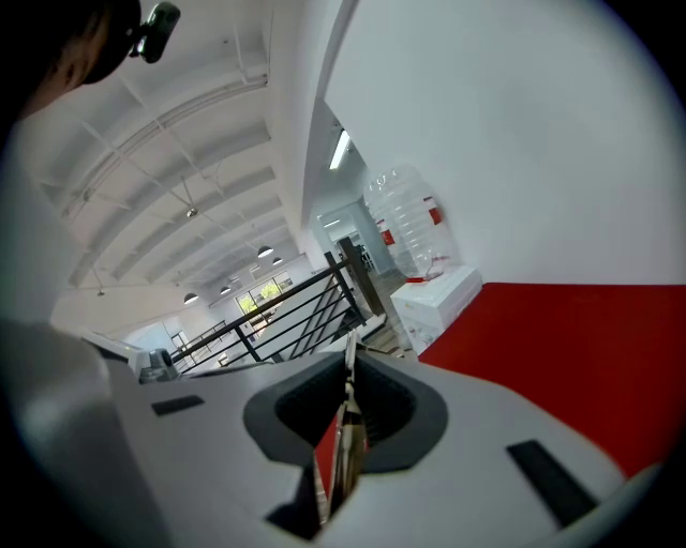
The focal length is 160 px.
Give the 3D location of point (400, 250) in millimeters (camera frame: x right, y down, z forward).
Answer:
(197, -80, 579)

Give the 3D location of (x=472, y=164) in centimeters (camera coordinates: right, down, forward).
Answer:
(40.2, -34.9, 38.5)

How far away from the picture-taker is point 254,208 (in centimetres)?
451.1

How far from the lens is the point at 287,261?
5.28 metres

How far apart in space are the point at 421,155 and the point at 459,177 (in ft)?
0.59

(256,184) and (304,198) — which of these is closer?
(304,198)

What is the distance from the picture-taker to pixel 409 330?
2.357 feet

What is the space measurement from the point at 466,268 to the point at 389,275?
3.89 metres

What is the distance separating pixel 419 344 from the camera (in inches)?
27.52

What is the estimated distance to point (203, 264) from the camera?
15.152 ft

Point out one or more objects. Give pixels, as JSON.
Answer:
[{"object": "clip", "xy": [347, 411]}]

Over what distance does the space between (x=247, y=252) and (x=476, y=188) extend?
20.129ft

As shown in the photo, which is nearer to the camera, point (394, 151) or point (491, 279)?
point (491, 279)

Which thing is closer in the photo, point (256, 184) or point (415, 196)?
point (415, 196)

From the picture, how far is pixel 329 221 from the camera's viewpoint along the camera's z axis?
4675 mm

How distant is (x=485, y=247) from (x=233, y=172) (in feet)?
14.49

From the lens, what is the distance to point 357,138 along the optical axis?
76.7 cm

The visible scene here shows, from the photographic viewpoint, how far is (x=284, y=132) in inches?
62.08
